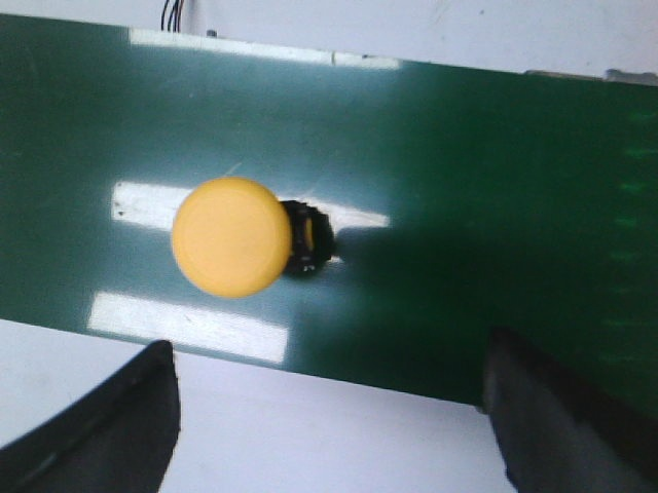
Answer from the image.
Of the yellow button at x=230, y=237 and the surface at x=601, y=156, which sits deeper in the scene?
the surface at x=601, y=156

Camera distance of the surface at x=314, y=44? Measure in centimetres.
roughly 29.6 cm

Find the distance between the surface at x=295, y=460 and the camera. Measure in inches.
roughly 11.7 in

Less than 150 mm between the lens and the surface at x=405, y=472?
no

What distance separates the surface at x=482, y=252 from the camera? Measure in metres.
roughly 0.220 m

